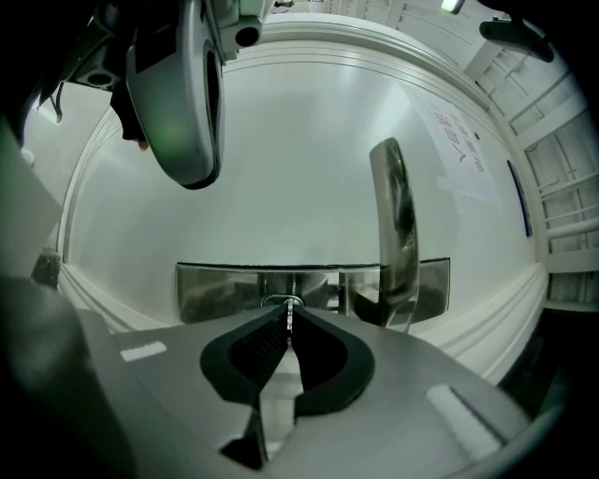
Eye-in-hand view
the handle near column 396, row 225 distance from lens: 73 millimeters
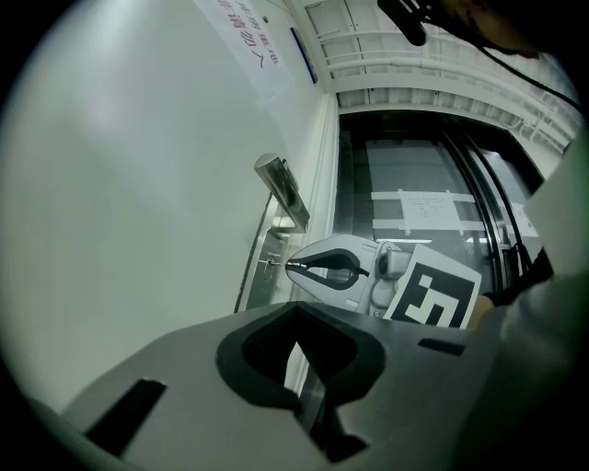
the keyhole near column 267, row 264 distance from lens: 201 millimeters
